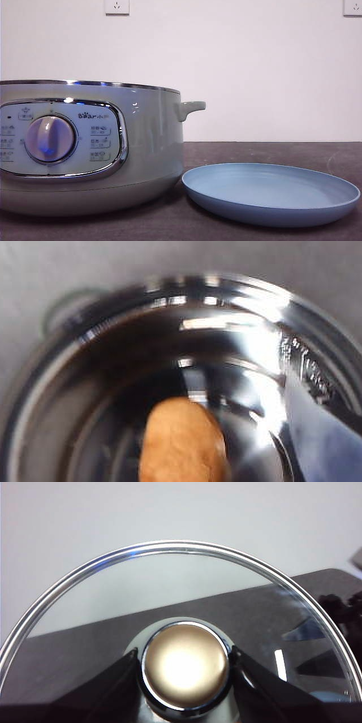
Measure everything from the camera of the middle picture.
### which way to nudge the arm for the open steamer at (107, 414), left or right
(A) left (B) right
A

### how far forward must the claw go to be level with the open steamer at (107, 414)
(A) 21.2 cm (B) 43.0 cm
A

### My camera shows the open steamer at (107, 414); should I move up or down in this frame to point straight at it?
(A) down (B) up
A

